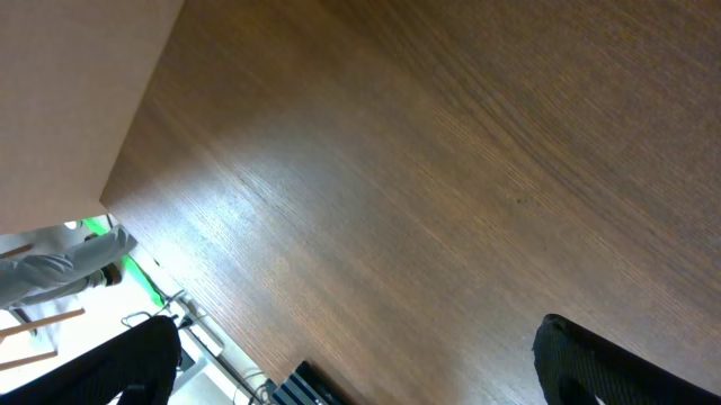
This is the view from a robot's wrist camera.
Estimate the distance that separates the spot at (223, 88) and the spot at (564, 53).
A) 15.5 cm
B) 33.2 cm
B
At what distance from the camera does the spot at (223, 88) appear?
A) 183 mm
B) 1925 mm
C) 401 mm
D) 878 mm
C
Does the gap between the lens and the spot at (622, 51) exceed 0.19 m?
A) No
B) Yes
B
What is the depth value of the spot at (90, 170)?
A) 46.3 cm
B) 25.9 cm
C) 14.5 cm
A
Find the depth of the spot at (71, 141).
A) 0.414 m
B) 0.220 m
A
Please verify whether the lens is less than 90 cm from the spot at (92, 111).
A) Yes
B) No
A
